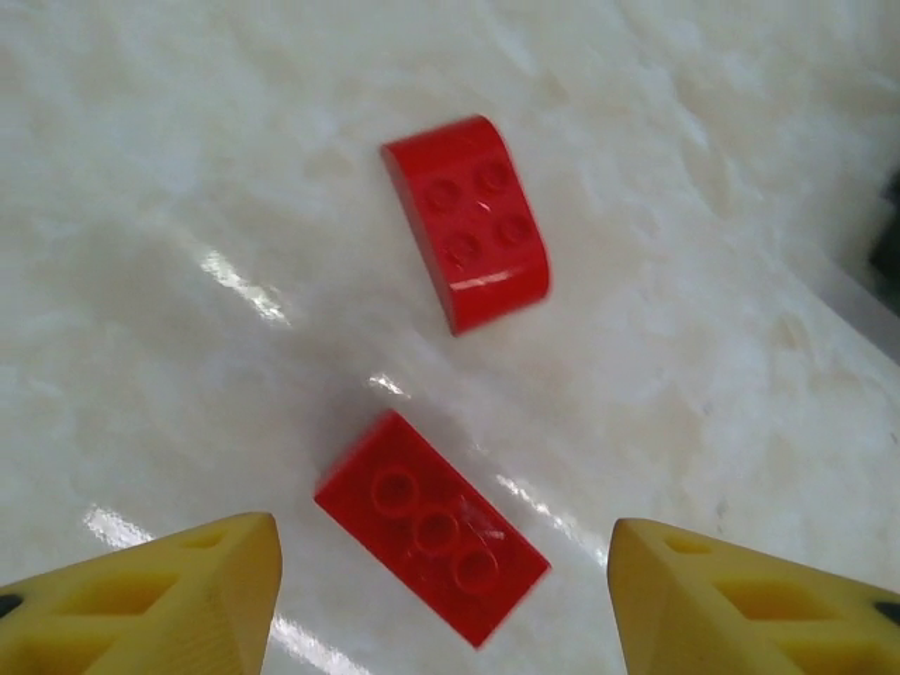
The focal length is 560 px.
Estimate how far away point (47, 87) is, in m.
0.154
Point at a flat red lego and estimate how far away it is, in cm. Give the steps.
Position in the image: (431, 528)
Edges: (349, 451), (516, 603)
Size in the image = √((516 - 349)² + (603 - 451)²) = 226 px
Actual size ≈ 6.4 cm
Distance from the camera = focal length · actual size / size in the image = 560 · 6.4 / 226 = 15.9 cm
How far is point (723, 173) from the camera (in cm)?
19.6
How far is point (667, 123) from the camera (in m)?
0.192
